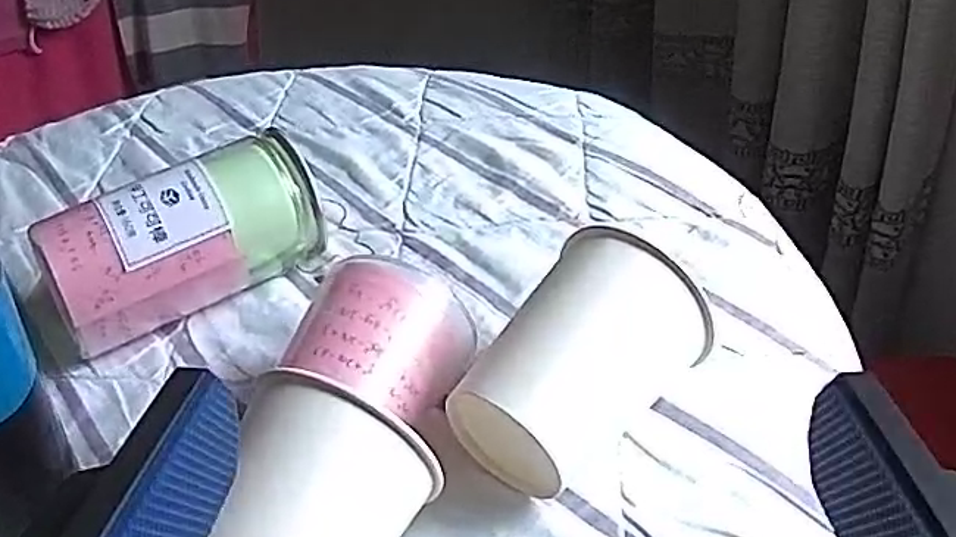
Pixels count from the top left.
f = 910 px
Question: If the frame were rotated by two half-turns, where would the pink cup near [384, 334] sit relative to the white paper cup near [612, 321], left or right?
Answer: Left.

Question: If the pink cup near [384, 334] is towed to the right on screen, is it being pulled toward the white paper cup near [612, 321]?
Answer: Yes.

